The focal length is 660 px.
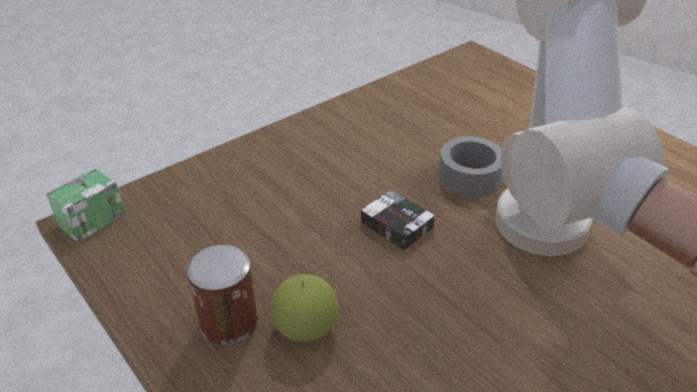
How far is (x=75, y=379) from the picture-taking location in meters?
1.71

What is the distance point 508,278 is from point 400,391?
244 mm

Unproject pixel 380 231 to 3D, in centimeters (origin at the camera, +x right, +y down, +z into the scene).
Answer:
(4.8, 5.3, 98.7)

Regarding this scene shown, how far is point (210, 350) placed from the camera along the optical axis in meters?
0.83

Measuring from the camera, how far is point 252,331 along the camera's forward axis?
847 millimetres

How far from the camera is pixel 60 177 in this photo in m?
2.37

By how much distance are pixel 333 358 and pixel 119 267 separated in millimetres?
346

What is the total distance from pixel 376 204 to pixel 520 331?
0.29 meters

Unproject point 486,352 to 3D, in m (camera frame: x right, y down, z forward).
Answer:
(0.173, 0.196, 0.824)

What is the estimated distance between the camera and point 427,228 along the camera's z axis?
38.96 inches

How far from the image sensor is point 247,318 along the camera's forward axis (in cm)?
82.4

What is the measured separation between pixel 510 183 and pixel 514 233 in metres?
0.07

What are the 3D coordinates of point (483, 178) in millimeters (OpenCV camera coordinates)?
(213, -28, 1034)

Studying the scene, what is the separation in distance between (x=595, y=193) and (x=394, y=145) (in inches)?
22.21

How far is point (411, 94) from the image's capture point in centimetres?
131.0

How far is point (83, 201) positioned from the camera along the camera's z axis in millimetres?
963

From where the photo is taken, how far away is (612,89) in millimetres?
692

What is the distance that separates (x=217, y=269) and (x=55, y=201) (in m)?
0.33
